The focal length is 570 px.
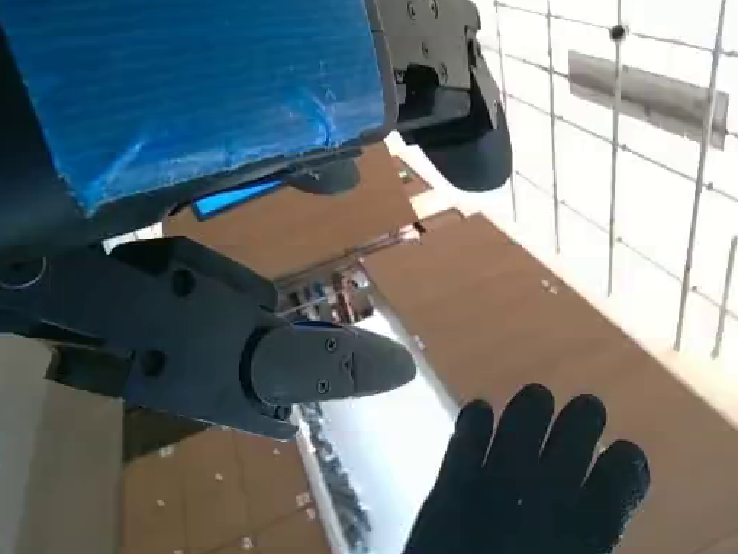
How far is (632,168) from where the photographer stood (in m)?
3.480

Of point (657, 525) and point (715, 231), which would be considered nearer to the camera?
point (657, 525)

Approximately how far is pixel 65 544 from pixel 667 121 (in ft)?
11.313

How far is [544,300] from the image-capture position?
8.923 ft

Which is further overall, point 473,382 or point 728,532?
point 473,382

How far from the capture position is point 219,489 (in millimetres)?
2260

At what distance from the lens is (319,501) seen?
2134mm

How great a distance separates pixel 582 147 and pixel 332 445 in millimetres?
2668

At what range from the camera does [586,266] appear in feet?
12.907

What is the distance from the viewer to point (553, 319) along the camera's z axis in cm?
261.1

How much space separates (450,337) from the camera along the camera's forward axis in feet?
8.709

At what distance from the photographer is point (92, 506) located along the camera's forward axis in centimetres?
215.4

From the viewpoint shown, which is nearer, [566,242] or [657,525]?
[657,525]

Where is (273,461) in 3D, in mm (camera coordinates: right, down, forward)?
(-391, 759, 2328)

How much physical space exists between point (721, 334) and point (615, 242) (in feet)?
3.020

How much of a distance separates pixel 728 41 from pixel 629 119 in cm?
75.5

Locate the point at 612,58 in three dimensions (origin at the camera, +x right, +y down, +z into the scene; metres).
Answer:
(1.480, -1.326, 3.404)
